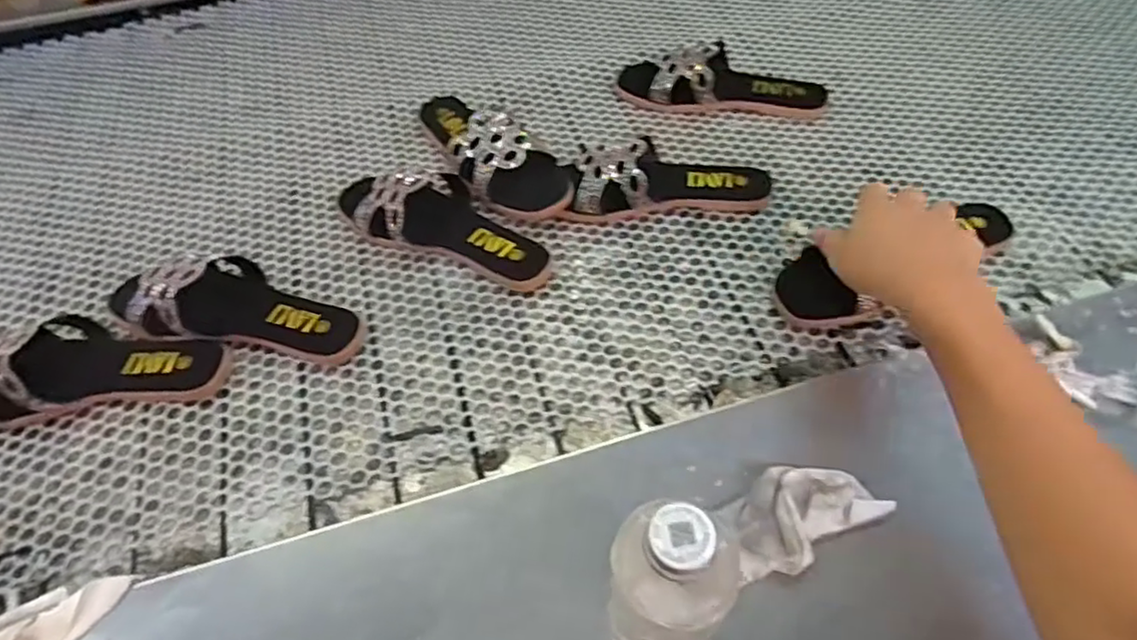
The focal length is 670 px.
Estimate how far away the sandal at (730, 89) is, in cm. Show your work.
Edges: (616, 79), (826, 89)
Actual size ≈ 24.6 cm
Size in the image = √((826 - 616)² + (89 - 79)²) = 210 px
Distance = focal length · actual size / size in the image = 670 · 24.6 / 210 = 78.5 cm
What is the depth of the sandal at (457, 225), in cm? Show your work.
Edges: (339, 194), (551, 267)
Actual size ≈ 22.3 cm
Size in the image = √((551 - 339)² + (267 - 194)²) = 224 px
Distance = focal length · actual size / size in the image = 670 · 22.3 / 224 = 66.7 cm
